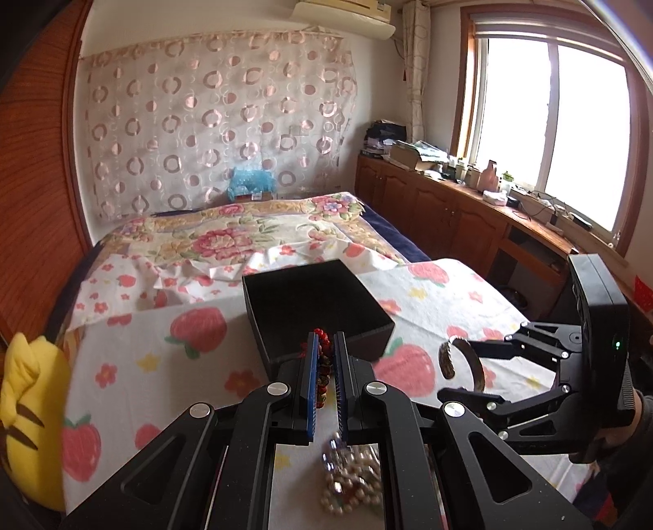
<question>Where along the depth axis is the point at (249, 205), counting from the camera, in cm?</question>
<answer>130.6 centimetres</answer>
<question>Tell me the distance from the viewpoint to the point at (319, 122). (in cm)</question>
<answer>178.9 centimetres</answer>
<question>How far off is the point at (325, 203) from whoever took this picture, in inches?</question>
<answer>55.1 inches</answer>
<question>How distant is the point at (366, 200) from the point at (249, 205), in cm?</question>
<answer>121.0 centimetres</answer>
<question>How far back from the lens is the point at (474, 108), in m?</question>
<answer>1.381 metres</answer>
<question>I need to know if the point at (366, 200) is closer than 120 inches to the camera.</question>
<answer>yes</answer>
